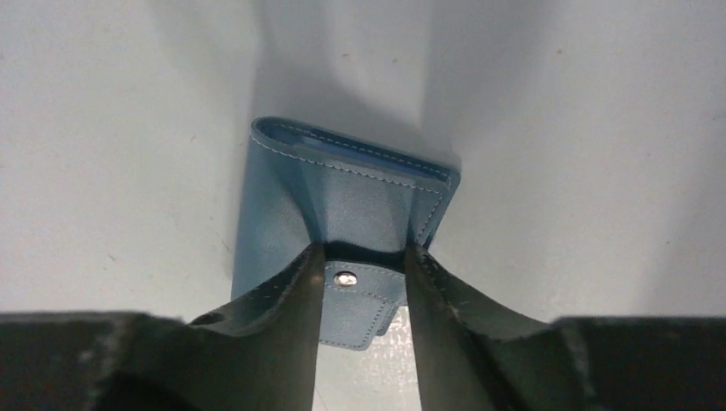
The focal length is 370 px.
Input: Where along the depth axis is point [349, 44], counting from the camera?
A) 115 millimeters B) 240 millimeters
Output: A
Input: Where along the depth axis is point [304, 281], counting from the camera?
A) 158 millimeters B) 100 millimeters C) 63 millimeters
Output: B
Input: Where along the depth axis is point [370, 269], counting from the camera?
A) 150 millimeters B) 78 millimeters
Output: A
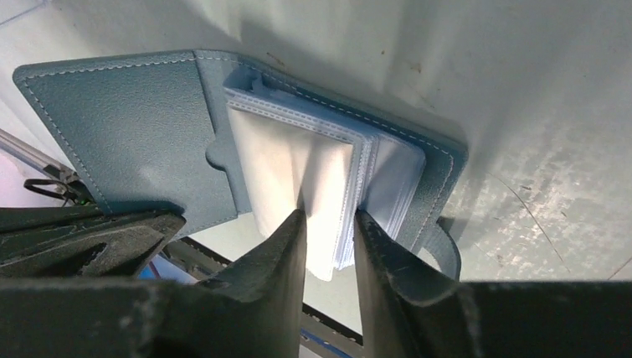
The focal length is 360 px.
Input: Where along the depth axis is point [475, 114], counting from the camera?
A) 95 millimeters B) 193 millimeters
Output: A
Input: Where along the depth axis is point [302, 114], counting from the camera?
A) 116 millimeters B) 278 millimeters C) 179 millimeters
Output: A
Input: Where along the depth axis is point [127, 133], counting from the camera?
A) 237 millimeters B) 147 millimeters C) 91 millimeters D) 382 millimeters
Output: B
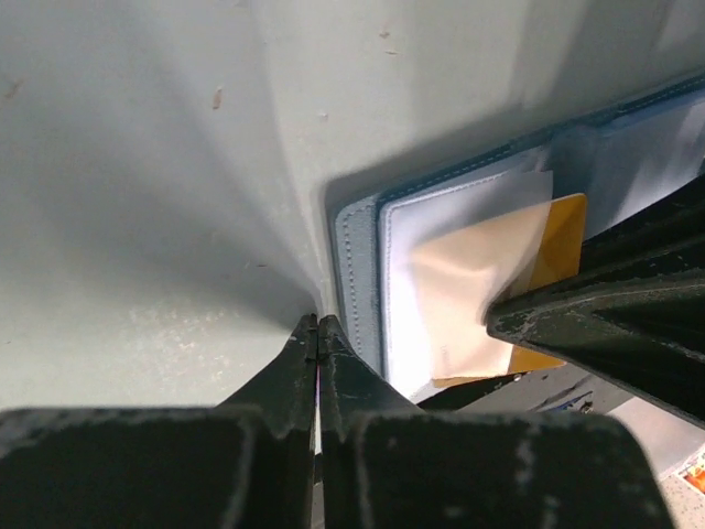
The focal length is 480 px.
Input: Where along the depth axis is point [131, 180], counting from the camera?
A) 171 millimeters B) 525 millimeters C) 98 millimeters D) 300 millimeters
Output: C
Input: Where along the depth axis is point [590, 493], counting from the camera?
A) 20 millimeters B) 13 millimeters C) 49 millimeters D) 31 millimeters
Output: D
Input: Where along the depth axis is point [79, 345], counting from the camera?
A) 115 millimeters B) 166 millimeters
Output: A
